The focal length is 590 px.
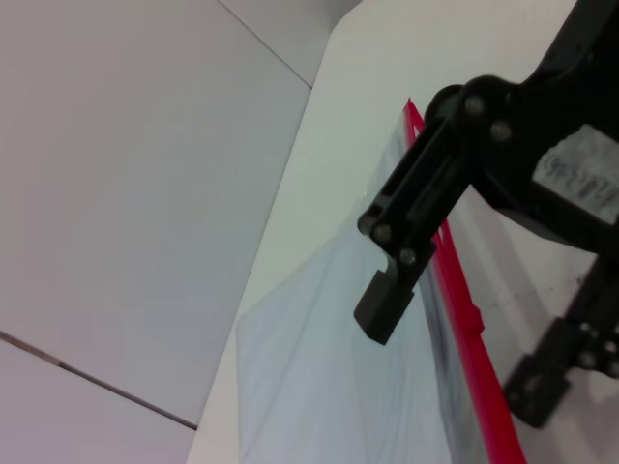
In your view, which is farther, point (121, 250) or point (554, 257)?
point (121, 250)

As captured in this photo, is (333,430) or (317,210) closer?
(333,430)

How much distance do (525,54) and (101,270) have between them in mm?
315

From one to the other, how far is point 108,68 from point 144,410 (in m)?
0.256

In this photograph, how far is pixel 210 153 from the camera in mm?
502

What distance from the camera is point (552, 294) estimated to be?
0.257m

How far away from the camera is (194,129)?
497 millimetres

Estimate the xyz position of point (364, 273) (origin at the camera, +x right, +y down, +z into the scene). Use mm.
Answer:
(39, 24, 373)

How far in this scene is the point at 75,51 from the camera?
1.434 ft

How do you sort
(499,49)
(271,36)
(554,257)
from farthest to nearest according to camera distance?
(271,36) > (499,49) > (554,257)

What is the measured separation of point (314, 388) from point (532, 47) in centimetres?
25.1

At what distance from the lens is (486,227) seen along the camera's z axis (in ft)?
1.021

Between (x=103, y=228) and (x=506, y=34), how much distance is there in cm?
31.1

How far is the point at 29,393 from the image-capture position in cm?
36.5

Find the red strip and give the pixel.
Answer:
(464, 301)

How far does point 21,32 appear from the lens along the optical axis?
41.0 cm

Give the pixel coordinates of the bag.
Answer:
(329, 367)

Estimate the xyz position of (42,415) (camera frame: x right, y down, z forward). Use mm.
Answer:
(-161, 112, 367)

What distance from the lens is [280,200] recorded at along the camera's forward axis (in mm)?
536
